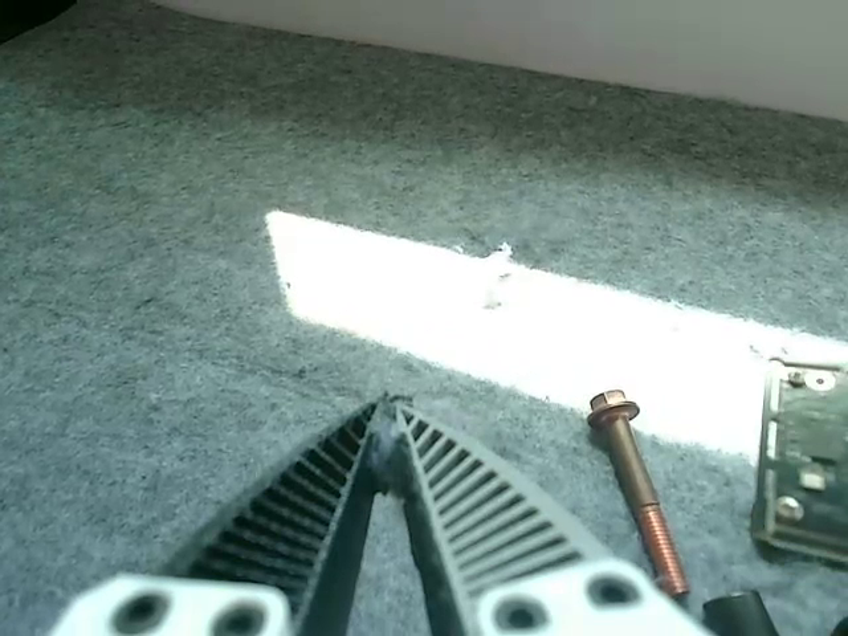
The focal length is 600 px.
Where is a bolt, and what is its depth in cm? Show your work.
Position in the image: (636, 484)
Edge pixels: (605, 391), (674, 596)
Size in pixels = sqrt((674 - 605)**2 + (596 - 391)**2) = 216 px
True size ~ 7.3 cm
Distance = focal length * true size / size in pixels = 600 * 7.3 / 216 = 20.3 cm
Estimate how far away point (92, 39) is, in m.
0.459
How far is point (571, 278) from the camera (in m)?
0.294
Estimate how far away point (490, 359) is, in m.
0.263
